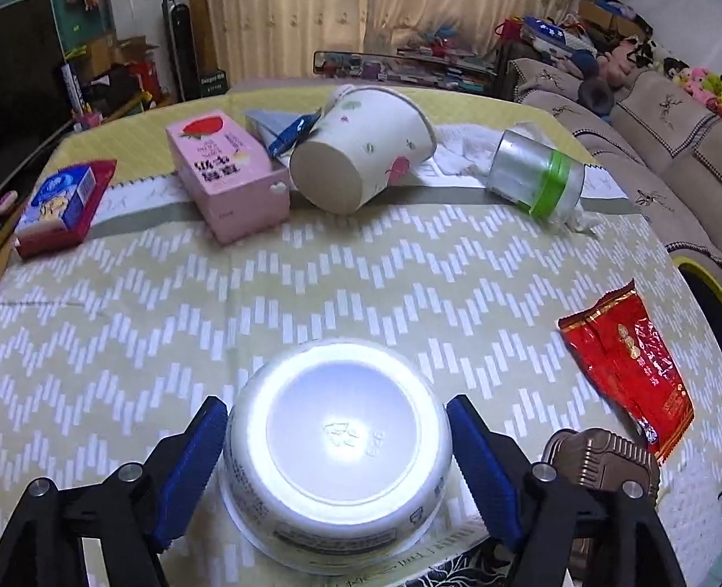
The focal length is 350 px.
1. What depth does the camera see the bench at 335,283 at?
187 mm
2. What depth does the camera see the green-banded jar at 536,176 at?
228 mm
3. What depth does the camera see the upturned noodle bowl at 335,460 at?
83 mm
4. What depth does the camera see the table at 167,317 at?
163 mm
5. What depth does the camera see the red packet at 626,367 at?
165 mm
6. What depth does the camera see the spot at 502,55 at?
1917 mm
7. What is the depth value of the spot at 326,485?
78 mm
8. Where along the depth axis is the spot at 504,216, counting from the camera?
244 mm
